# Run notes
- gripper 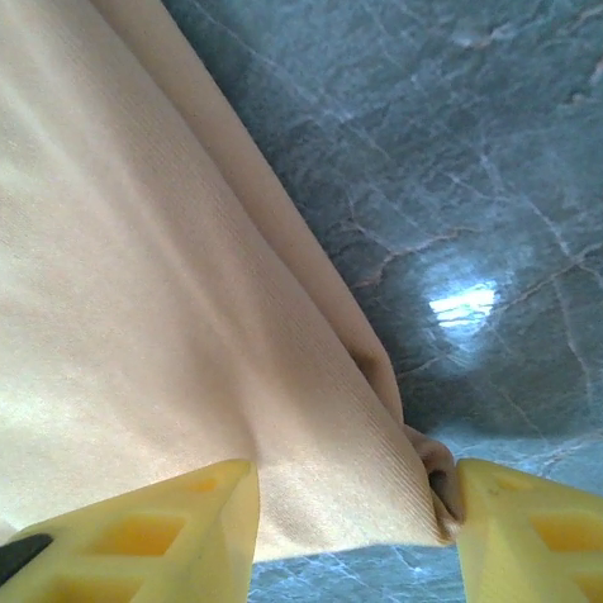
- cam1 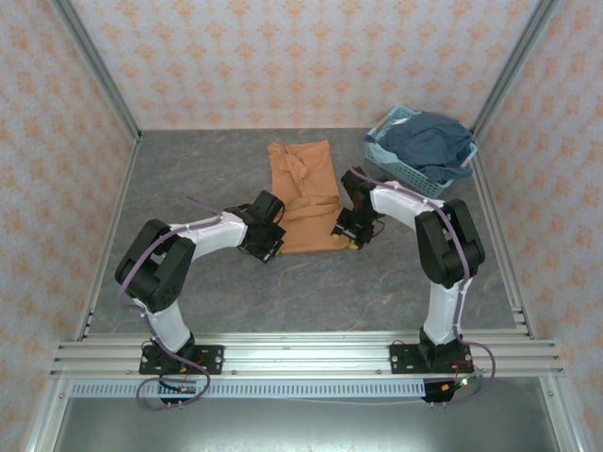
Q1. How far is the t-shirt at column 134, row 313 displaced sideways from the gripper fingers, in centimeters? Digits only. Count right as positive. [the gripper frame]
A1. -4.3

